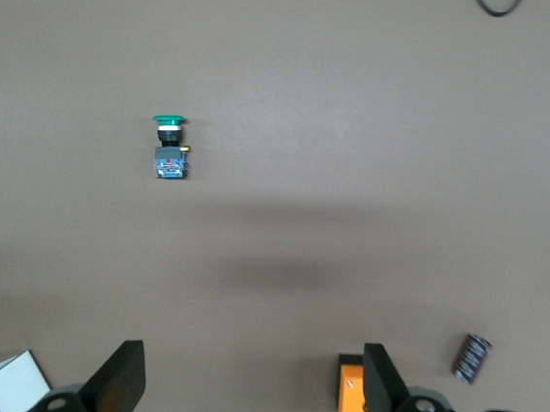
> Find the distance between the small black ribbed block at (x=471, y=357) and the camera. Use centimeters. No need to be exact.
50
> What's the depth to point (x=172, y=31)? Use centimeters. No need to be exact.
48
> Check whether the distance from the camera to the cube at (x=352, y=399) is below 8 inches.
No
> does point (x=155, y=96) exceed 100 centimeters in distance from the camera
No
